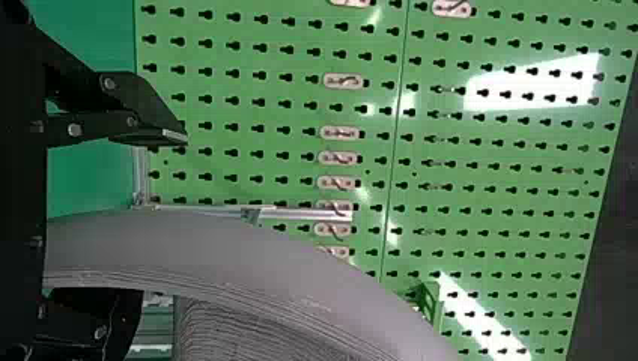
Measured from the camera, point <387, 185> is 67.1 centimeters away.
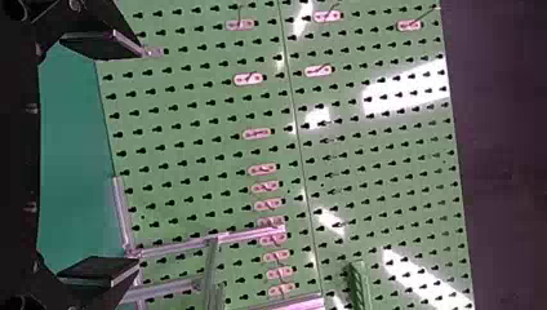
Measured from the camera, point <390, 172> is 84.0 centimeters away.
